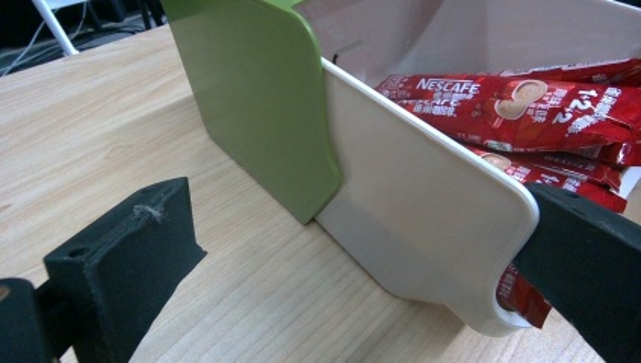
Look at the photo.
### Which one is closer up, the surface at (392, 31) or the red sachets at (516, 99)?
The red sachets at (516, 99)

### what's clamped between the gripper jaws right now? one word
Nothing

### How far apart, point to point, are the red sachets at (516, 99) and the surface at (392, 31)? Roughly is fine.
Approximately 0.09 m

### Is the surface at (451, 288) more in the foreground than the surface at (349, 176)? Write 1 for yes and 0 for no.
1

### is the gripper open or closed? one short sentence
The gripper is open, with its two black jaws spread wide apart.

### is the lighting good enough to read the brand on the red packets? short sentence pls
Yes, the scene is lit well enough to read NESCAFE on the top packet.

